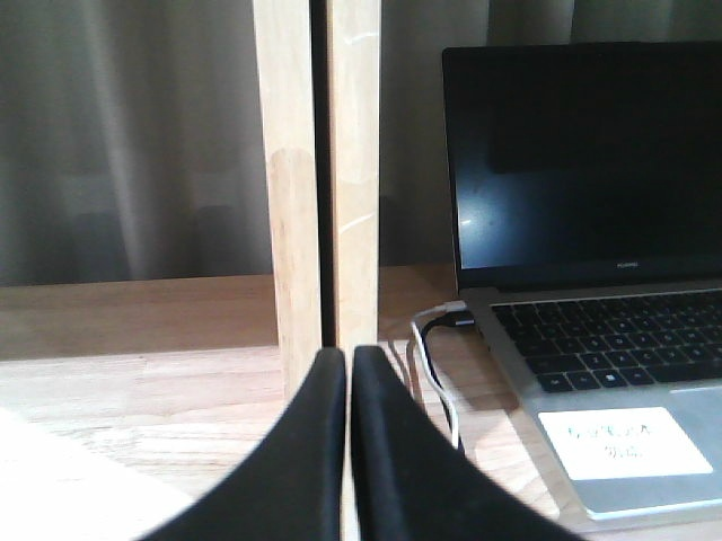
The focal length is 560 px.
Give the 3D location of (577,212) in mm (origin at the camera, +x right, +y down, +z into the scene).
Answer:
(201, -30, 485)

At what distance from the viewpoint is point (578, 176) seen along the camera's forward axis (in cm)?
47.8

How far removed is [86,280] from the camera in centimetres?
58.3

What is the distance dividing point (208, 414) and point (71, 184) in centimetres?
30.6

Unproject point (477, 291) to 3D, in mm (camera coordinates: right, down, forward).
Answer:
(114, 39, 482)

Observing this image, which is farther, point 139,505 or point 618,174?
point 618,174

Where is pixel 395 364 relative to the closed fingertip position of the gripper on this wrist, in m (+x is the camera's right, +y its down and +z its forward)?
(0.036, 0.057, 0.291)

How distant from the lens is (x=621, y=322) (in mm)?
436

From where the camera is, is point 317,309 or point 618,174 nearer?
point 317,309

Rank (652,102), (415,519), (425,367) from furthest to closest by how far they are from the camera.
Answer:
(652,102) > (425,367) > (415,519)

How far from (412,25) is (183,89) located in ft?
0.738

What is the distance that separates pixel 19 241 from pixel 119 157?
5.04 inches

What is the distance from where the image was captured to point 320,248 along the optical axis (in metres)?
0.195

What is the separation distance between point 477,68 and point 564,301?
0.680 ft

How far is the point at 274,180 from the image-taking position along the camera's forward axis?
0.185 metres

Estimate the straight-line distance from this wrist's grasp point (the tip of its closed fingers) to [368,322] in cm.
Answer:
8.3

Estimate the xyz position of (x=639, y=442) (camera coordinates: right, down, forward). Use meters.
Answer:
(0.171, 0.114, 0.326)

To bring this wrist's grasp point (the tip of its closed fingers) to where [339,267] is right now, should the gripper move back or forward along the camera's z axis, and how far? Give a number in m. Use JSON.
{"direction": "forward", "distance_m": 0.075}

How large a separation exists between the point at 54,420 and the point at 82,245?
24.2 cm

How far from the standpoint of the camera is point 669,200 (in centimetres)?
48.9

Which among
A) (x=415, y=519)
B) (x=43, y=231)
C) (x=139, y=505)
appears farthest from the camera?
(x=43, y=231)

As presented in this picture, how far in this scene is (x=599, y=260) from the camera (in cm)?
49.3

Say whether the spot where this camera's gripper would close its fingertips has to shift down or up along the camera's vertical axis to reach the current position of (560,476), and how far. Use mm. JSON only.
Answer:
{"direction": "down", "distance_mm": 97}

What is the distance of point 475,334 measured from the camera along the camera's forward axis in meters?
0.441

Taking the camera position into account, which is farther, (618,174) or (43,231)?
(43,231)

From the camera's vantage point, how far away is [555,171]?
0.476 meters
